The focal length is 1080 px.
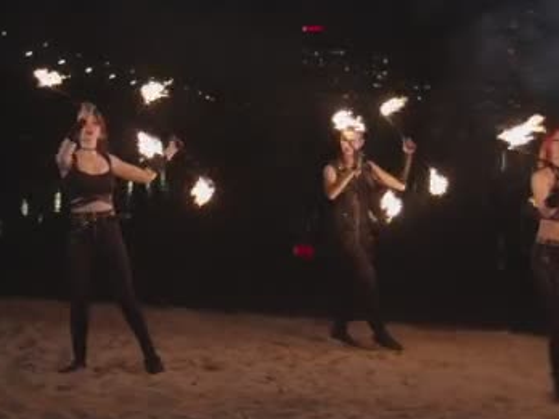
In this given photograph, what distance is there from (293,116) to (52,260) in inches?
1610

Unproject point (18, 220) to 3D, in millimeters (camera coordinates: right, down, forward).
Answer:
(-5319, 230, 21986)

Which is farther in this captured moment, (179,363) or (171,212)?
(171,212)

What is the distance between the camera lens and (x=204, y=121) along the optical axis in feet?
191

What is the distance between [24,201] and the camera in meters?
25.9

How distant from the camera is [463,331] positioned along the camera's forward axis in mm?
10384

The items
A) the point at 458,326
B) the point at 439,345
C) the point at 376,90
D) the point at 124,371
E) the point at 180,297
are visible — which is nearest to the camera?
the point at 124,371

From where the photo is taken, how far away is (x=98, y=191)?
7.60 meters

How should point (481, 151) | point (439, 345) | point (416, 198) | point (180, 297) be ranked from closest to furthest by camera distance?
point (439, 345), point (180, 297), point (416, 198), point (481, 151)

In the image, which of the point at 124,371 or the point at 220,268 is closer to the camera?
the point at 124,371

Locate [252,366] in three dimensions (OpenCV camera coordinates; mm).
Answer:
(-202, 1198, 8285)

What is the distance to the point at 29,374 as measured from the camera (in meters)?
7.57

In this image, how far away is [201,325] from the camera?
1035 centimetres

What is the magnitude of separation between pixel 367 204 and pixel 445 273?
767 centimetres

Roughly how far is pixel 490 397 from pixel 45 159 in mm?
28644

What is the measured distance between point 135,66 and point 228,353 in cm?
3911

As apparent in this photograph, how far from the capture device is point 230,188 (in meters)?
31.8

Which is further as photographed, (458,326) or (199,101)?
(199,101)

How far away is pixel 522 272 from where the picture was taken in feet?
56.1

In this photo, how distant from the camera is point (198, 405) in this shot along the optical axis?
6.88 meters

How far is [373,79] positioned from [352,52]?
5.23 meters

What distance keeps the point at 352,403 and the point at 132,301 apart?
175 centimetres

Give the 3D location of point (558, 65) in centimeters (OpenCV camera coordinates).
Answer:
(1417, -735, 5540)
